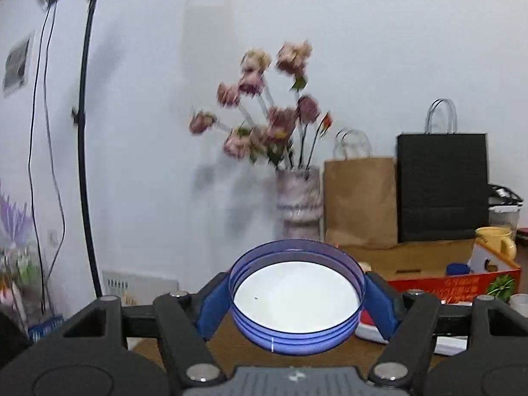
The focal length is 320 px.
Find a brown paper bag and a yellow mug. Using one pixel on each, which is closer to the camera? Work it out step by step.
Brown paper bag: pixel (360, 212), depth ≈ 89.5 cm
Yellow mug: pixel (499, 238), depth ≈ 65.5 cm
Comparison: 65.5 < 89.5
Closer: yellow mug
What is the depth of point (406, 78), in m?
0.888
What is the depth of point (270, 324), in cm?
12.3
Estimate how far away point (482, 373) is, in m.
0.053
